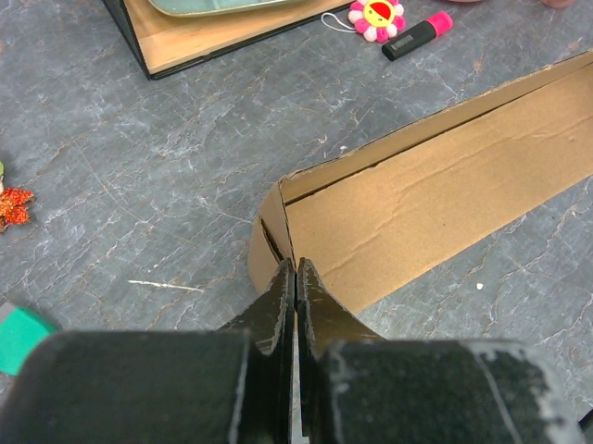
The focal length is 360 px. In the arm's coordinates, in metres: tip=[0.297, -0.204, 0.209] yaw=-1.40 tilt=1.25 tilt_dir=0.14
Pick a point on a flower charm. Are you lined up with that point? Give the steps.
Flower charm: at (377, 18)
Where the gripper would land, going straight down: (275, 321)
Gap right in the image ≈ 0.115 m
Gap up in the image ≈ 0.363 m
Image right, in the arm's axes = (cos(yaw), sin(yaw)) = (cos(-1.40), sin(-1.40)) = (0.170, -0.985)
Image up, in the arm's axes = (-sin(yaw), cos(yaw)) = (0.985, 0.170)
Move = gap right · image right + gap up · image up = 0.115 · (0.170, -0.985) + 0.363 · (0.985, 0.170) = (0.377, -0.052) m
Target = tip + move = (0.297, -0.204) + (0.377, -0.052) = (0.674, -0.256) m
Distance to move = √(0.377² + (-0.052)²) = 0.381 m
Lined up (within 0.02 m)? 0.381 ≥ 0.02, so no
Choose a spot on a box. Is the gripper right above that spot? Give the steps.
Box: at (380, 213)
Where the gripper would land, going straight down: (275, 321)
Gap right in the image ≈ 0.046 m
Gap up in the image ≈ 0.038 m
Image right, in the arm's axes = (cos(yaw), sin(yaw)) = (cos(-1.40), sin(-1.40)) = (0.170, -0.985)
Image up, in the arm's axes = (-sin(yaw), cos(yaw)) = (0.985, 0.170)
Move = gap right · image right + gap up · image up = 0.046 · (0.170, -0.985) + 0.038 · (0.985, 0.170) = (0.045, -0.039) m
Target = tip + move = (0.297, -0.204) + (0.045, -0.039) = (0.342, -0.243) m
Distance to move = √(0.045² + (-0.039)²) = 0.060 m
Lined up (within 0.02 m)? 0.060 ≥ 0.02, so no
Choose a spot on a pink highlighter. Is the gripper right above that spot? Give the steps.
Pink highlighter: at (439, 23)
Where the gripper would land, going straight down: (275, 321)
Gap right in the image ≈ 0.197 m
Gap up in the image ≈ 0.368 m
Image right, in the arm's axes = (cos(yaw), sin(yaw)) = (cos(-1.40), sin(-1.40)) = (0.170, -0.985)
Image up, in the arm's axes = (-sin(yaw), cos(yaw)) = (0.985, 0.170)
Move = gap right · image right + gap up · image up = 0.197 · (0.170, -0.985) + 0.368 · (0.985, 0.170) = (0.396, -0.131) m
Target = tip + move = (0.297, -0.204) + (0.396, -0.131) = (0.693, -0.335) m
Distance to move = √(0.396² + (-0.131)²) = 0.417 m
Lined up (within 0.02 m)? 0.417 ≥ 0.02, so no
